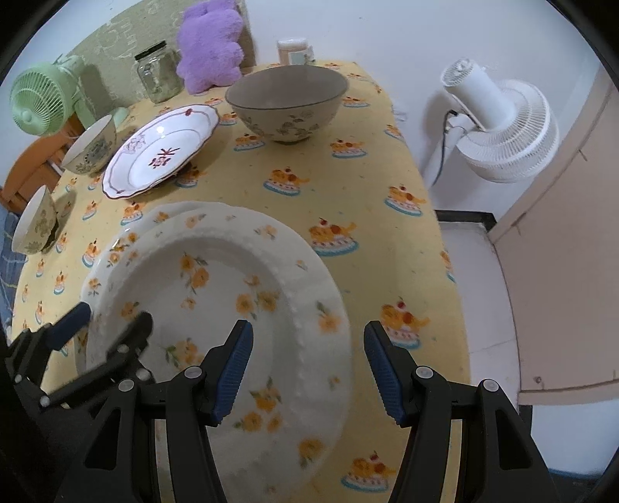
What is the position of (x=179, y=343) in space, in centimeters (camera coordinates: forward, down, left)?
(13.7, 5.2, 8.6)

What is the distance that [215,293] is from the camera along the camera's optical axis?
14.3 centimetres

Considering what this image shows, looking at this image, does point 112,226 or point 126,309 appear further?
point 112,226

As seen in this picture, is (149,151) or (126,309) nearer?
(126,309)

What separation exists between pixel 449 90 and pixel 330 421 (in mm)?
525

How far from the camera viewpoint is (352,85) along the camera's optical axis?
0.31 meters

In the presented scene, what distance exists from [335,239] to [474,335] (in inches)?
38.71

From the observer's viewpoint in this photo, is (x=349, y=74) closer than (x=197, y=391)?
No

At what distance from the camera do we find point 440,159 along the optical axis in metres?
0.46

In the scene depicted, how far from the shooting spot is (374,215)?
0.657 feet

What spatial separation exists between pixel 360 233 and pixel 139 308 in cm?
19.0

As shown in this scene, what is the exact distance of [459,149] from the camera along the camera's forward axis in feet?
1.35

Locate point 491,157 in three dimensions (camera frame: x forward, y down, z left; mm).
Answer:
(331, -214, -364)

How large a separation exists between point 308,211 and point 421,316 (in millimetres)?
128

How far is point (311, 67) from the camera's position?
0.21 meters

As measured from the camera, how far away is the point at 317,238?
19.2 centimetres

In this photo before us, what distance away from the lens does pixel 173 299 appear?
0.14 m
